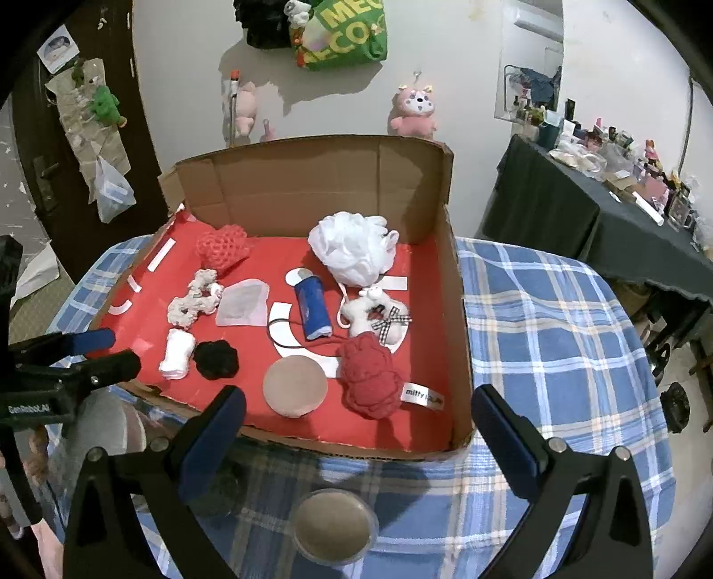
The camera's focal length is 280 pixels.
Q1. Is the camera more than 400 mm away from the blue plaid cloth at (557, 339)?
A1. no

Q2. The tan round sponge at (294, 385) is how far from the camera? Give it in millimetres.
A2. 209

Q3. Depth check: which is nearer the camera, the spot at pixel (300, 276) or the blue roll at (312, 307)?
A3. blue roll at (312, 307)

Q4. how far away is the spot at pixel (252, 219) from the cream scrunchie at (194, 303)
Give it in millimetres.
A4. 150

